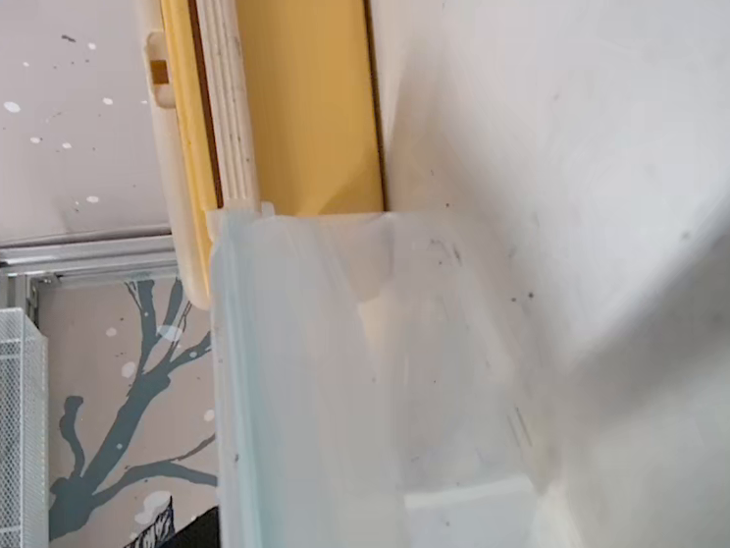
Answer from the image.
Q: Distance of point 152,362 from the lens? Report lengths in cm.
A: 86.5 centimetres
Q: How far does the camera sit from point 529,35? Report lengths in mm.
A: 122 millimetres
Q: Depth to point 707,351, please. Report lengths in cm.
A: 8.1 centimetres
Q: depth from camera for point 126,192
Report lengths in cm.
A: 84.4 centimetres
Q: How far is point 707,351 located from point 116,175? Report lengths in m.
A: 0.810 metres
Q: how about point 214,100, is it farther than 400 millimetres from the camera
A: no
